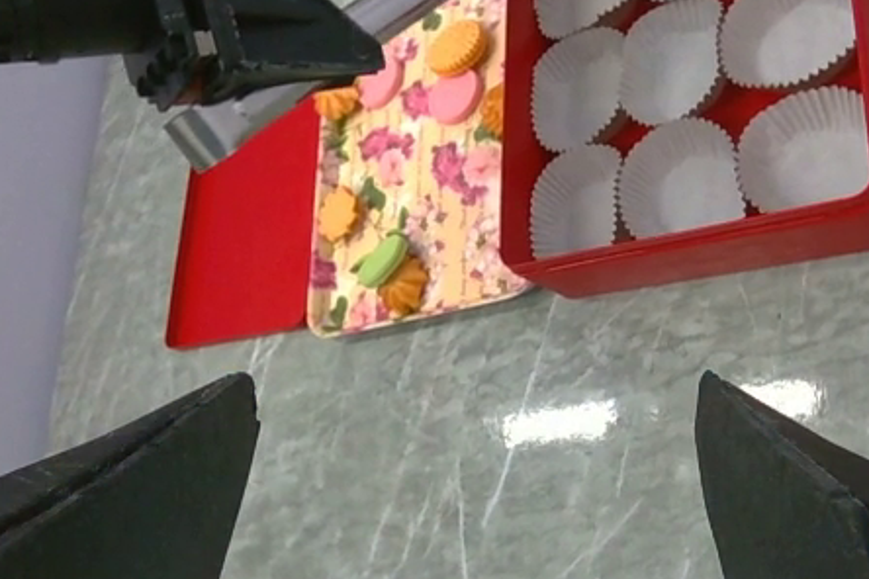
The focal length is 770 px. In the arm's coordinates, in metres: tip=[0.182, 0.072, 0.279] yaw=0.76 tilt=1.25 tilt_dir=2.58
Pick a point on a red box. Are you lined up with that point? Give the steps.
Red box: at (864, 223)
Where the gripper would land if lowered straight down: (845, 472)
Gap right in the picture ≈ 0.030 m
Gap up in the picture ≈ 0.107 m
Picture right, in the arm's axes = (cos(yaw), sin(yaw)) = (cos(0.76), sin(0.76)) = (0.725, 0.689)
Picture up, in the arm's axes = (-sin(yaw), cos(yaw)) = (-0.689, 0.725)
Move = gap right × picture right + gap up × picture up = 0.030 × (0.725, 0.689) + 0.107 × (-0.689, 0.725) = (-0.052, 0.098) m
New position = tip + move = (0.182, 0.072) + (-0.052, 0.098) = (0.130, 0.170) m
Length of the move = √((-0.052)² + 0.098²) = 0.111 m
Lined up (within 0.02 m)? 0.111 ≥ 0.02, so no
